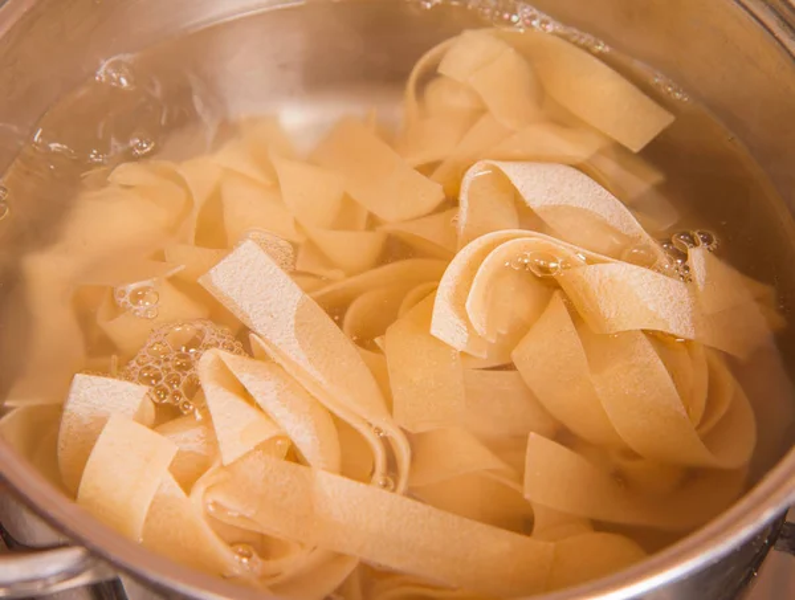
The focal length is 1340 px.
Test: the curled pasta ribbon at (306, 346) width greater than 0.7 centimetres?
yes

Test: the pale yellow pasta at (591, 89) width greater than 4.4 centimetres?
no

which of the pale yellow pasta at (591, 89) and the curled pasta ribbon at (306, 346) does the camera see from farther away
the pale yellow pasta

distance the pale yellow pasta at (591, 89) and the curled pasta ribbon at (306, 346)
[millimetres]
approximately 132 millimetres

